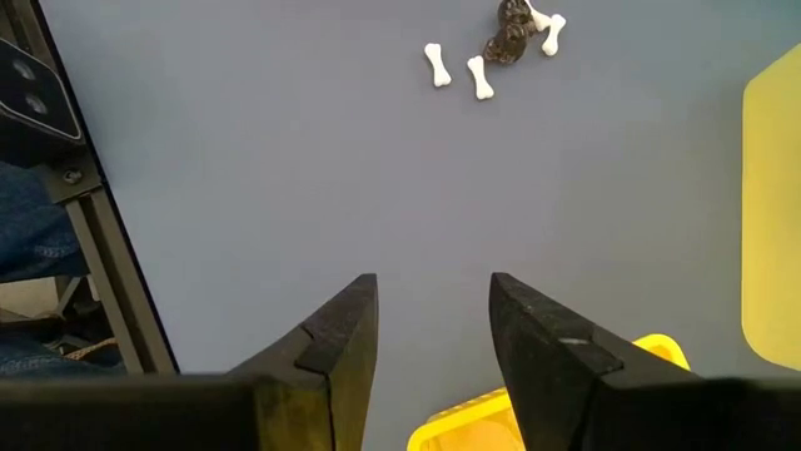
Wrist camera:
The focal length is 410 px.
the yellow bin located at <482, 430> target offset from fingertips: 3.0 cm right / 10.9 cm down / 5.6 cm forward.
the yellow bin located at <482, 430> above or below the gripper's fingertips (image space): Below.
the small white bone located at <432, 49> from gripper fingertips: 16.9 cm.
